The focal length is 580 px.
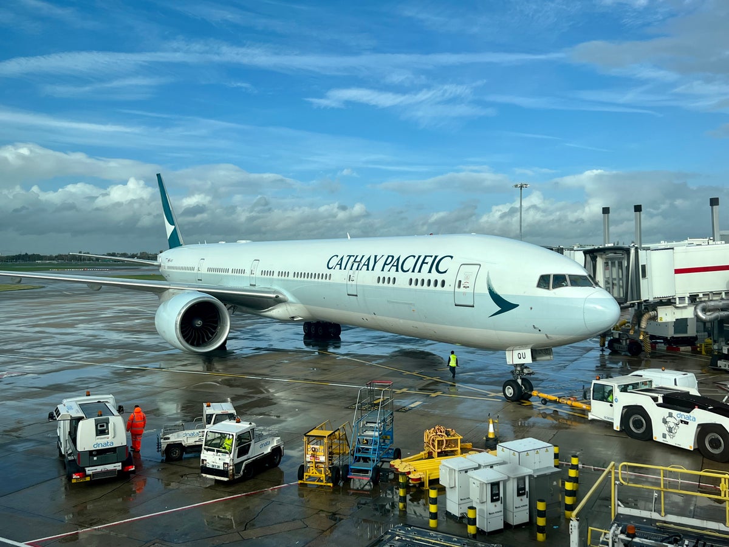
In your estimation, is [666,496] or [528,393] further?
[528,393]

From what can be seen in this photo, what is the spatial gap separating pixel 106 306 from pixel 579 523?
52.5 metres

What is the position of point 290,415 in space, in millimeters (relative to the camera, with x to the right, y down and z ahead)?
(-2092, 4021, 16406)

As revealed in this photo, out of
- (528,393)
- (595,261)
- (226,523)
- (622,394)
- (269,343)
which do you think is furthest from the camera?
(269,343)

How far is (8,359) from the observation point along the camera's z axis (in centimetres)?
2627

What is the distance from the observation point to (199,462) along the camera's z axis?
43.1 ft

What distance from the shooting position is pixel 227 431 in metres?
11.8

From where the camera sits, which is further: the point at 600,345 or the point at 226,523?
the point at 600,345

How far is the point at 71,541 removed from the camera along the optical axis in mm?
9273

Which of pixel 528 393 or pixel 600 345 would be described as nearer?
pixel 528 393

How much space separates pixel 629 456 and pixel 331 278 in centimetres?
1348

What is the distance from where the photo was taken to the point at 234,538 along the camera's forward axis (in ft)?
30.6

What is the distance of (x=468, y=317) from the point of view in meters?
17.6

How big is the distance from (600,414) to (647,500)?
491 centimetres

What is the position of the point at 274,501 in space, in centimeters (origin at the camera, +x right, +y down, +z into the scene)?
(-167, 423, 1076)

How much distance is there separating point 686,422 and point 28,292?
7831 centimetres

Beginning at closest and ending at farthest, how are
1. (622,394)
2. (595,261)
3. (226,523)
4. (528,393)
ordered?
(226,523) → (622,394) → (528,393) → (595,261)

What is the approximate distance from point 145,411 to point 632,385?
45.0 feet

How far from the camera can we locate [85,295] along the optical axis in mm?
68688

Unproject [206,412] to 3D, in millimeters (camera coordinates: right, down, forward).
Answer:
(-3779, 3315, 13820)

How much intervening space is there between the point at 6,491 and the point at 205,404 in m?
4.45

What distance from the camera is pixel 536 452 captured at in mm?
10656

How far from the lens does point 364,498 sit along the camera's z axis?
10.9 m
